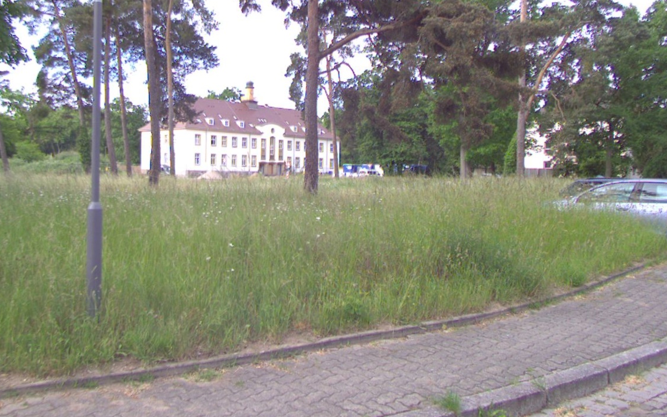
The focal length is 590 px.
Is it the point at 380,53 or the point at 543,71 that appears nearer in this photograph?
the point at 380,53

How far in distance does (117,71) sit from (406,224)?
46807mm

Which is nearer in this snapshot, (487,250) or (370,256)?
(370,256)

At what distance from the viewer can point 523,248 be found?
26.2 ft

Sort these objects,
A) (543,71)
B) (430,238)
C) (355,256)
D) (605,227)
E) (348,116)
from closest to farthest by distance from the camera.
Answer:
(355,256), (430,238), (605,227), (348,116), (543,71)

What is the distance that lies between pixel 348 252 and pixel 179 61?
53.3m

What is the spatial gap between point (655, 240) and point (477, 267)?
17.8 ft

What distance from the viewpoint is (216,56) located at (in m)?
53.0

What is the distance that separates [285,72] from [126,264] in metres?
63.2

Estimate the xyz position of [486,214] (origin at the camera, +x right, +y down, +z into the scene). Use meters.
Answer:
(1.75, 0.05, 7.22)

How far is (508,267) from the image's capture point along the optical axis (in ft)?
23.3

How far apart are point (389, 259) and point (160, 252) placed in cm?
250

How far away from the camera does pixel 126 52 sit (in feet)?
152

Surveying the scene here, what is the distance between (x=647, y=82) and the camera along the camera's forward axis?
69.3m

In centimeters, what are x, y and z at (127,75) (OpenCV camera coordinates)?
(-1945, -1208, 5292)

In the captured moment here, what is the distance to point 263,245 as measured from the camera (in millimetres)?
6144

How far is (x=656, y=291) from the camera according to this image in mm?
7980

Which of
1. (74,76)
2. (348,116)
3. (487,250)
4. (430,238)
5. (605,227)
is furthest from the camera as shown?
(74,76)

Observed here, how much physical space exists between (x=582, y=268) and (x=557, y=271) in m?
0.33

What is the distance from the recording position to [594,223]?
9.77 m

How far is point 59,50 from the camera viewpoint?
167 feet

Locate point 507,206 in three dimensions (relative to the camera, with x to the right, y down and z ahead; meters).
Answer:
(2.37, -0.04, 8.60)

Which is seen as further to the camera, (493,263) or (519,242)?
(519,242)
